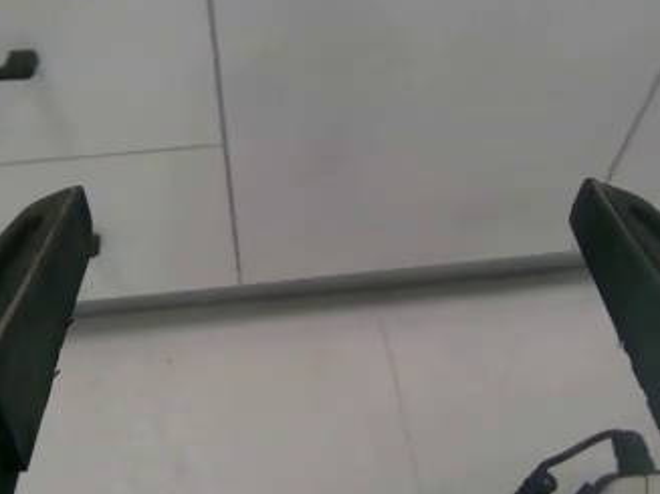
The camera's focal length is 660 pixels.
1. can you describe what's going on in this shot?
it's a dim, slightly blurry view of pale, flat panels split up by thin seams, with a grey strip running across the middle. dark gripper fingers poke in from the left and right sides. there's also a dark cable-like thing in the bottom right corner.
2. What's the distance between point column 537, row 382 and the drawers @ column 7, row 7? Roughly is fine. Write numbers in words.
six hundred fifty-six millimetres
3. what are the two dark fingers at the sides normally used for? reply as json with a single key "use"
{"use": "gripping and holding objects"}
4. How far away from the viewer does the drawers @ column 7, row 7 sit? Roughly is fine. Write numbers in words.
four hundred thirteen millimetres
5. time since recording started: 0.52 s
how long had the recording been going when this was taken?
it had been going for 0.52 s.
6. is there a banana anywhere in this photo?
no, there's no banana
